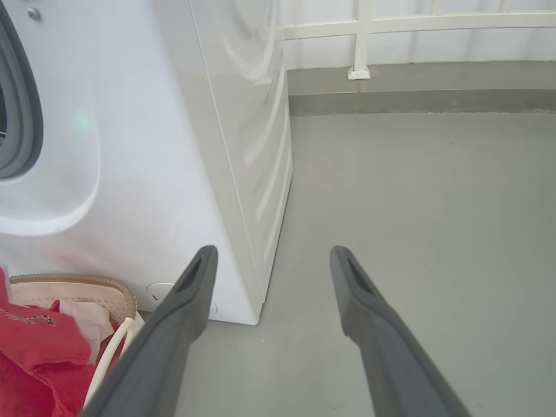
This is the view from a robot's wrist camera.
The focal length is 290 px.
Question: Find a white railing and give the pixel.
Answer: (x=449, y=22)

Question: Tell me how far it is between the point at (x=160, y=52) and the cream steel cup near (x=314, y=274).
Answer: I can't see the cream steel cup here.

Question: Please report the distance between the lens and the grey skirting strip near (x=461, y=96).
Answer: Its depth is about 81.7 centimeters.

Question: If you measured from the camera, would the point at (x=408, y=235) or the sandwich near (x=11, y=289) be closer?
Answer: I don't see the sandwich anywhere in the frame.

